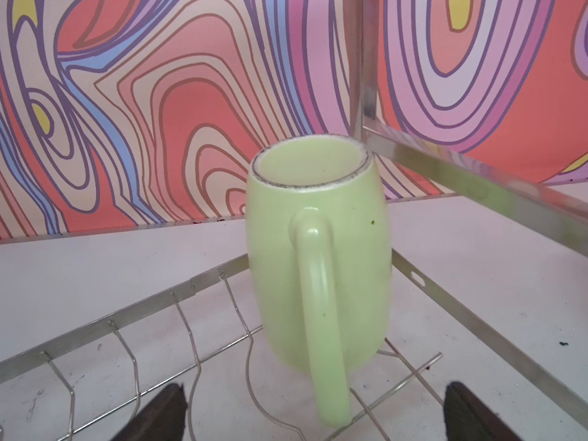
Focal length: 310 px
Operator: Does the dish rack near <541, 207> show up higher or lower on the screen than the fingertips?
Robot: higher
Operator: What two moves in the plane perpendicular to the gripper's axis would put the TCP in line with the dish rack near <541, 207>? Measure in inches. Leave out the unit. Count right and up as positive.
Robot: [3.3, 1.7]
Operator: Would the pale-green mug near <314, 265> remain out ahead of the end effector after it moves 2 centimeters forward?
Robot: yep
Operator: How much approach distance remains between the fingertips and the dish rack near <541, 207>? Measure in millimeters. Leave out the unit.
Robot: 41
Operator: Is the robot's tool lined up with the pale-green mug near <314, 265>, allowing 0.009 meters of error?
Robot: nope
